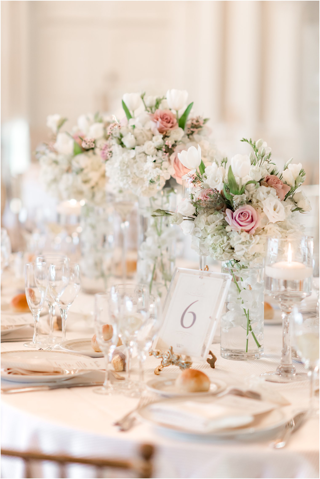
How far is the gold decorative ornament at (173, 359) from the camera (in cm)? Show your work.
Edge pixels: (154, 369), (192, 362)
True span ≈ 8.1 cm
Span in pixels = √((192 - 154)² + (369 - 362)²) = 39 px
Focal length ≈ 1030 px
Distance from the camera = focal length × true span / span in pixels = 1030 × 8.1 / 39 = 213.9 cm
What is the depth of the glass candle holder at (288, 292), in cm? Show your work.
Edge pixels: (289, 238), (285, 382)
True span ≈ 30.7 cm
Span in pixels = √((289 - 285)² + (382 - 238)²) = 144 px
Distance from the camera = focal length × true span / span in pixels = 1030 × 30.7 / 144 = 219.6 cm
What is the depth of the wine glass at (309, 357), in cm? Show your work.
Edge pixels: (309, 318), (309, 413)
True span ≈ 18.4 cm
Span in pixels = 413 - 318 = 95 px
Distance from the camera = focal length × true span / span in pixels = 1030 × 18.4 / 95 = 199.5 cm
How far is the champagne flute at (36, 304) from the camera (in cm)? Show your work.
Edge pixels: (36, 261), (35, 348)
True span ≈ 20.1 cm
Span in pixels = √((36 - 35)² + (348 - 261)²) = 87 px
Distance from the camera = focal length × true span / span in pixels = 1030 × 20.1 / 87 = 238.0 cm
